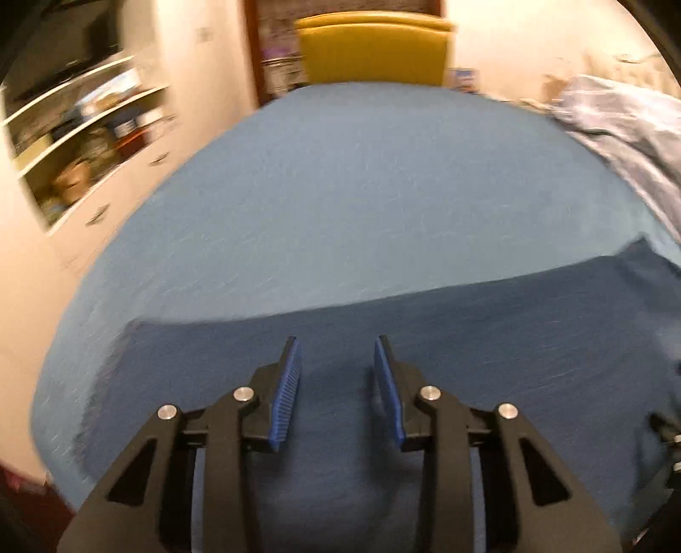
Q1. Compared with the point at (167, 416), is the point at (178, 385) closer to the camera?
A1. no

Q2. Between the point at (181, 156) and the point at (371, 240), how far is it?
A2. approximately 1627 mm

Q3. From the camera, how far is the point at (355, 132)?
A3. approximately 433 mm

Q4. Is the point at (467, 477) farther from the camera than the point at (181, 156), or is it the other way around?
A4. the point at (181, 156)

